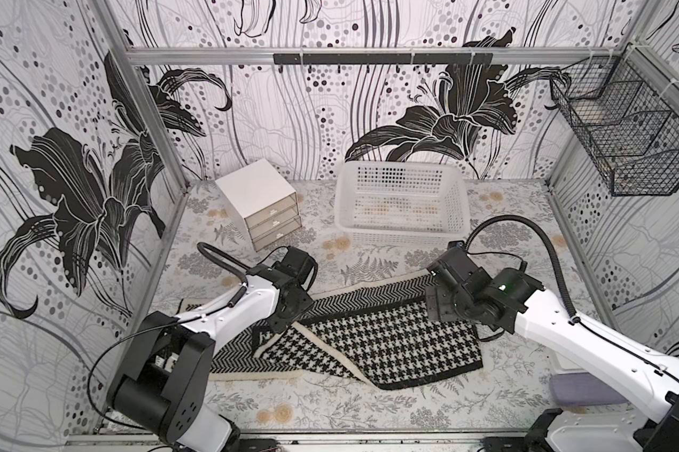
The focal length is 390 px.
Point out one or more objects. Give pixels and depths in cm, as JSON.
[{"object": "small white drawer cabinet", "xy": [267, 207], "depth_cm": 99.8}, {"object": "white plastic perforated basket", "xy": [379, 203], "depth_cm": 116.8}]
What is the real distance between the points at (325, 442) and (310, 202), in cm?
64.1
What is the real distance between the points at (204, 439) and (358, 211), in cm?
70.6
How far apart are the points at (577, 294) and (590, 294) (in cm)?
4.3
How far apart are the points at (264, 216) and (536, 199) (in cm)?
81.4
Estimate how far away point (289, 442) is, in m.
0.784
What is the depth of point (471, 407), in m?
0.813
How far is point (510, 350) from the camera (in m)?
0.892
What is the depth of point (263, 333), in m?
0.905
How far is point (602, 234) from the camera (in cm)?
104.7
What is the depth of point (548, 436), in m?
0.632
